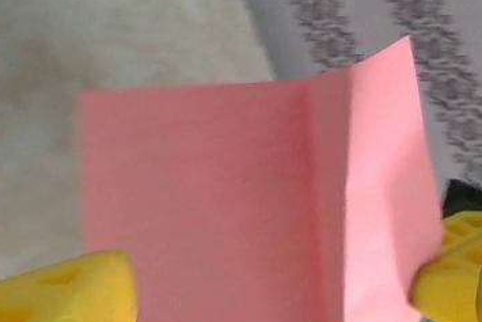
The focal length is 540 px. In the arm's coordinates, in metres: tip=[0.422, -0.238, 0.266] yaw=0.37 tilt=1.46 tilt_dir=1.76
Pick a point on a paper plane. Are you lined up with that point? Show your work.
Paper plane: at (270, 230)
Where the gripper would land if lowered vertically: left of the picture
Error right in the picture ≈ 0.055 m
Error up in the picture ≈ 0.064 m
Picture right, in the arm's axes = (cos(yaw), sin(yaw)) = (cos(0.37), sin(0.37)) = (0.932, 0.362)
Picture up, in the arm's axes = (-sin(yaw), cos(yaw)) = (-0.362, 0.932)
Move = error right × picture right + error up × picture up = 0.055 × (0.932, 0.362) + 0.064 × (-0.362, 0.932) = (0.028, 0.080) m
New position = tip + move = (0.422, -0.238) + (0.028, 0.080) = (0.450, -0.158) m
Length of the move = √(0.028² + 0.080²) = 0.085 m
Lined up (within 0.02 m)? 0.085 ≥ 0.02, so no
